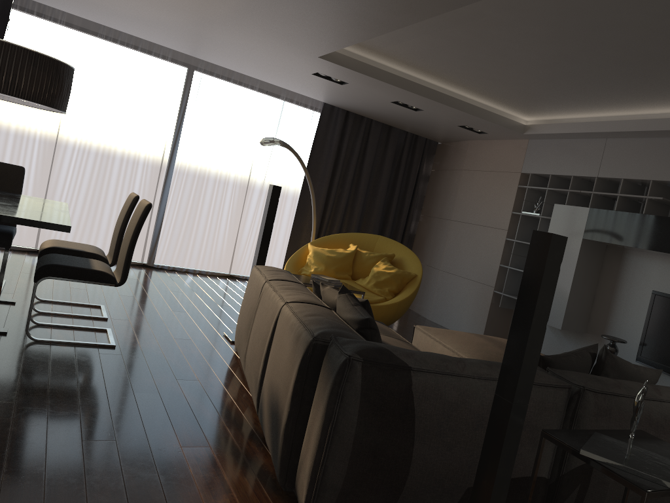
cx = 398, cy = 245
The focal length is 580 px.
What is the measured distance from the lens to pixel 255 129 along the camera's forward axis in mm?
7448

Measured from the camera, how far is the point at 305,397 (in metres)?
2.36

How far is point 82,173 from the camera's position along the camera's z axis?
643 centimetres

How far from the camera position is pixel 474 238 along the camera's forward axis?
734 centimetres

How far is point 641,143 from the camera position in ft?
18.0

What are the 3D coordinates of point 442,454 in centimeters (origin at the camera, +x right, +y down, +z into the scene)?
(17, 80, 221)

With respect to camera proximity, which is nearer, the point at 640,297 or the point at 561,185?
the point at 640,297

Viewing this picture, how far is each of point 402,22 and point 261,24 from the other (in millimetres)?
1391

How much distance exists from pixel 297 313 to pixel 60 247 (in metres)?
2.36

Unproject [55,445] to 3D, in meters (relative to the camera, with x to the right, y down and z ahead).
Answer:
(-1.39, 0.81, 2.34)

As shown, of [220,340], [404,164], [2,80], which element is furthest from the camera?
[404,164]

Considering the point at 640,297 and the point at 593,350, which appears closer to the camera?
the point at 593,350

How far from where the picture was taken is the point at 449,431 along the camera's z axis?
87.5 inches

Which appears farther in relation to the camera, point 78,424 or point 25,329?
point 25,329

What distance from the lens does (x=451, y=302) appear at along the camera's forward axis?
7.51m

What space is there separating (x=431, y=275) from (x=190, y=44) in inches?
165

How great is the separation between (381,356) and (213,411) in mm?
1351

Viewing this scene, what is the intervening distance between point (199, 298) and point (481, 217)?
351 centimetres

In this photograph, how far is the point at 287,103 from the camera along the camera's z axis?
301 inches

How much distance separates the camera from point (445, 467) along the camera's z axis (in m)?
2.22

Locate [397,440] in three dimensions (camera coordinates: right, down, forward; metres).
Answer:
(0.00, 0.73, 2.15)

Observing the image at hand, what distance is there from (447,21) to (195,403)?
3.05 meters

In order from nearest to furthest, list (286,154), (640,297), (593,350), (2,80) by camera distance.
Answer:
(593,350)
(2,80)
(640,297)
(286,154)
